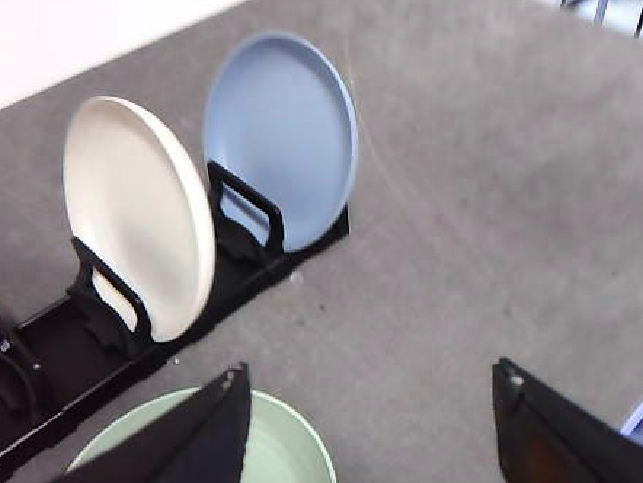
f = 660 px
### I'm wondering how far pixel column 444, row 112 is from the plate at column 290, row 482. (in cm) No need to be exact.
Just about 49 centimeters.

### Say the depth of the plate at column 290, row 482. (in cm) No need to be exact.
Looks like 49 centimeters.

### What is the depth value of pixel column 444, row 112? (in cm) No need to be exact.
Close to 80 centimeters.

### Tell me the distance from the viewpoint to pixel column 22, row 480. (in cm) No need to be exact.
That's 52 centimeters.

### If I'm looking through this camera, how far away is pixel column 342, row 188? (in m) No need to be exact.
It's roughly 0.58 meters from the lens.

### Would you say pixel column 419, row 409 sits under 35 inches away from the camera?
Yes

